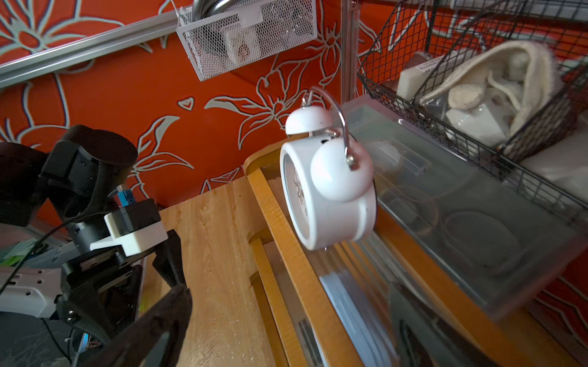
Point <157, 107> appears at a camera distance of 54.2 centimeters.
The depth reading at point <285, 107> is 66.7 centimeters.
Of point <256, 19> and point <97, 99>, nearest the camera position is point <256, 19>.
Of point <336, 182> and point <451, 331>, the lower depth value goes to point <451, 331>.
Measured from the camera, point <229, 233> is 56.9 centimeters away.
